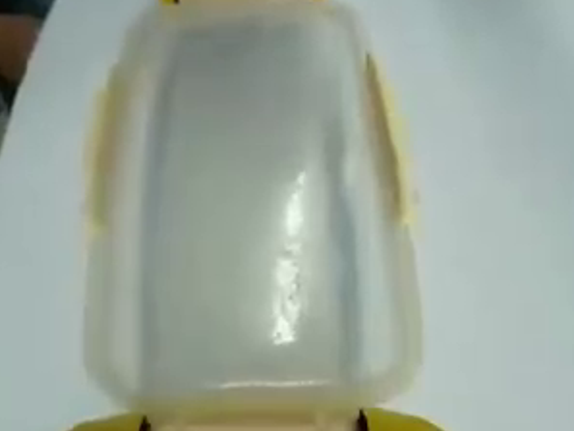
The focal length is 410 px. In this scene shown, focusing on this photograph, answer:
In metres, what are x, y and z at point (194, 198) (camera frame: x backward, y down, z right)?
(-0.176, -0.008, -0.041)

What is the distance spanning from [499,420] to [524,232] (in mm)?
114

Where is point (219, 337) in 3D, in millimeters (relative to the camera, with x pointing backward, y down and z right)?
(-158, 50, -27)

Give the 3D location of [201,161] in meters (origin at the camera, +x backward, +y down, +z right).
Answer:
(-0.180, -0.025, -0.038)

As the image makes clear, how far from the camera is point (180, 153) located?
0.593ft

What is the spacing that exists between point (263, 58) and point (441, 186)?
0.412 ft

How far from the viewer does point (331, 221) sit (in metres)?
0.175

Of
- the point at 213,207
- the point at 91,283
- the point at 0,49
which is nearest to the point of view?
the point at 213,207

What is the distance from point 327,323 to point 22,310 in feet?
0.552

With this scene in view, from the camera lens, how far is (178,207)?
0.175 meters

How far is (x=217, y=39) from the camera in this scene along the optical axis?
0.628ft

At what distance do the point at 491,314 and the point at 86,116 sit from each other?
0.274m

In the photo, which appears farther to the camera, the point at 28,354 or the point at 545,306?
the point at 545,306

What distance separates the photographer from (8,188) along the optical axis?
213 millimetres

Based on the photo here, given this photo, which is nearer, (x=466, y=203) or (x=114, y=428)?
(x=114, y=428)

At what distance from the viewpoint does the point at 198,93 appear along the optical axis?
0.186 m

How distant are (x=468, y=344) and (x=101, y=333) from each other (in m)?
0.193

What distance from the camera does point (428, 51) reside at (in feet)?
0.870

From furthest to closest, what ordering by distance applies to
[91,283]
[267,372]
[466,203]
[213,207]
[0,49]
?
1. [0,49]
2. [466,203]
3. [91,283]
4. [213,207]
5. [267,372]

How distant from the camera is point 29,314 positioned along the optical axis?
191mm

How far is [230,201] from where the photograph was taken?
0.575 feet

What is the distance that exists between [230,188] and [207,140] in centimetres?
2.6

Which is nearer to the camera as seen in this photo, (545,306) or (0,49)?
(545,306)
